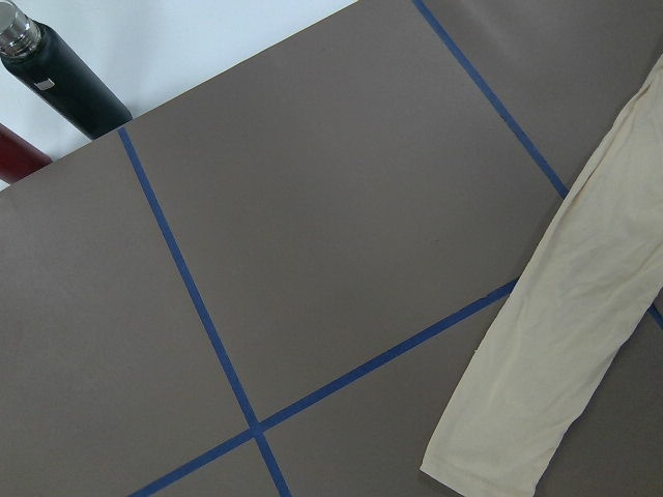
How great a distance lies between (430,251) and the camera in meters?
0.51

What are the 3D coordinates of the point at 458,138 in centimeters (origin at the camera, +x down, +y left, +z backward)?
(-12.8, -14.2, -54.3)

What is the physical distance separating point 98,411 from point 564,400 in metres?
0.47

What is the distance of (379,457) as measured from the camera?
1.519 ft

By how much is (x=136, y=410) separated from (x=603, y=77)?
0.63 m

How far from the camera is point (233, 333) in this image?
0.51 metres

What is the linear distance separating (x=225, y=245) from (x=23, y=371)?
0.847 feet

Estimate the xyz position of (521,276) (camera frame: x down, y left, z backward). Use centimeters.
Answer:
(2.6, -19.2, -48.9)

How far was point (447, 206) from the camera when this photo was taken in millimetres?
523

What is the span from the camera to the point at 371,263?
515 millimetres

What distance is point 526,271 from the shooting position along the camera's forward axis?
489 millimetres

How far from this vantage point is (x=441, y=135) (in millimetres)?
546

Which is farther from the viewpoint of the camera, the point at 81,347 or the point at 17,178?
the point at 17,178

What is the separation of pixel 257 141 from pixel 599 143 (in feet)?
1.25

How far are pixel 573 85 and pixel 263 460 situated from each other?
1.725 feet

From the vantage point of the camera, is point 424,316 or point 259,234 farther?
point 259,234

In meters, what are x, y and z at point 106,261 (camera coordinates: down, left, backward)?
(0.011, 0.258, -0.550)

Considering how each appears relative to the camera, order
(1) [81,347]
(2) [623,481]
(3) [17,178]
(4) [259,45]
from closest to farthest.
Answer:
(2) [623,481] < (1) [81,347] < (3) [17,178] < (4) [259,45]

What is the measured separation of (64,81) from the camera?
0.57m

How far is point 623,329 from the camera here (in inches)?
18.34

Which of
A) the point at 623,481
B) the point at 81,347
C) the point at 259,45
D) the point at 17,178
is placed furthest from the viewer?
the point at 259,45

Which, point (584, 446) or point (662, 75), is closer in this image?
point (584, 446)

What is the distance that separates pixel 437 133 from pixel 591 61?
0.642 ft
